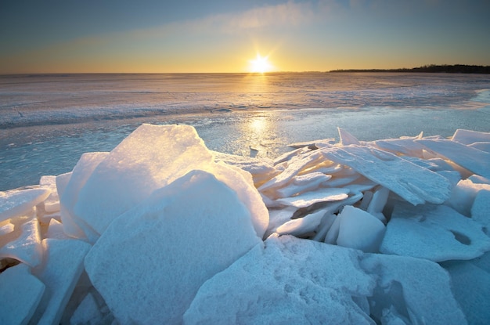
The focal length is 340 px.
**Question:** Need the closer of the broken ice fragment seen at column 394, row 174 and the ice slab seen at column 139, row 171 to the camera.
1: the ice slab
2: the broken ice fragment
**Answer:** 1: the ice slab

